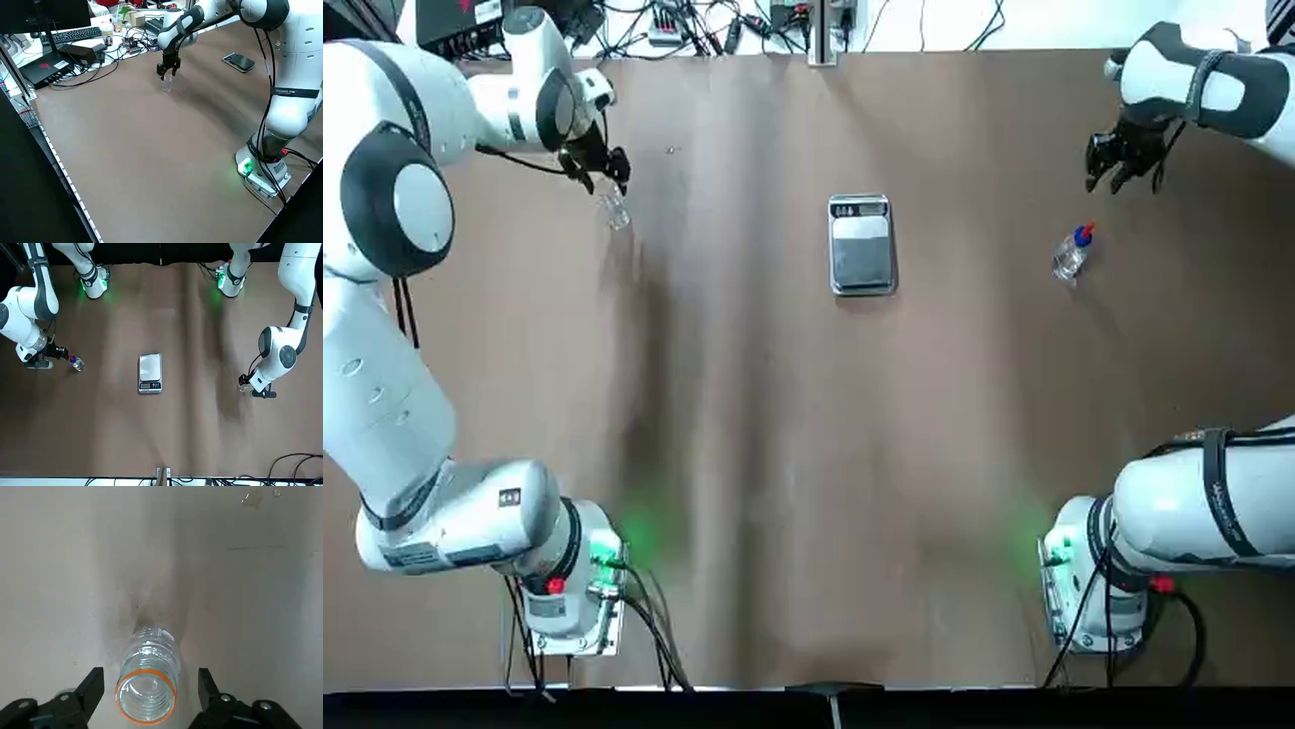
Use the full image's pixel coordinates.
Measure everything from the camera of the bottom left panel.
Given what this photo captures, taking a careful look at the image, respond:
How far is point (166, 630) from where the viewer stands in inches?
8.85

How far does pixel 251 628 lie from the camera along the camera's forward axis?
22.3 cm

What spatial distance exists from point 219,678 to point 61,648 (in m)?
0.193

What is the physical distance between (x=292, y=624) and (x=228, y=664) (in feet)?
0.275

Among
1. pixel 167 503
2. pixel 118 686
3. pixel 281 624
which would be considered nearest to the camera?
pixel 118 686

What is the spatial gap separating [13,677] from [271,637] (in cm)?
31.4

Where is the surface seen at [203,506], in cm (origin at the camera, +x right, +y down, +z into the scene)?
(4.3, -10.8, 20.1)

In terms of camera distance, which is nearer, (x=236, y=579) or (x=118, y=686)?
(x=118, y=686)

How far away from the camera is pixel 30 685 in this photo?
0.792 ft

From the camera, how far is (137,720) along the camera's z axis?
0.443 ft

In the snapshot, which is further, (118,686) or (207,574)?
(207,574)

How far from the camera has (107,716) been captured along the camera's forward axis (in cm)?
24.7

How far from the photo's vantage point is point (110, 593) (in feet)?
0.719

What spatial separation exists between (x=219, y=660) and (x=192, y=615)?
6.4 cm

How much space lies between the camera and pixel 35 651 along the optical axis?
233mm

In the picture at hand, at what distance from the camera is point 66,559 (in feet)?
0.699

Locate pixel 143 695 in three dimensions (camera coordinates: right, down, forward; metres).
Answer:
(-0.014, 0.060, 0.137)
